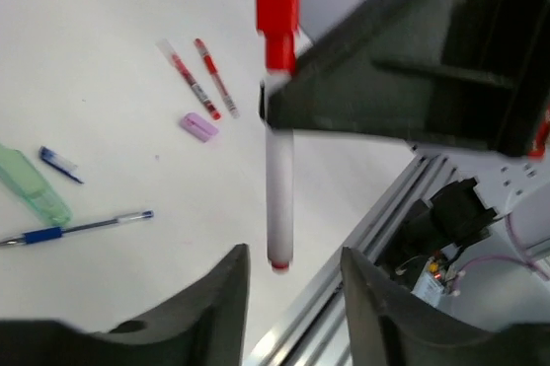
(1) In this shot, which object is farther from the gripper's fingertips, the pink cap at pixel (198, 126) or the green cap at pixel (27, 184)?
Solution: The pink cap
(2) Which object has the smaller distance to the gripper's fingertips, the red cap at pixel (277, 5) or the blue pen at pixel (81, 227)?
Solution: The red cap
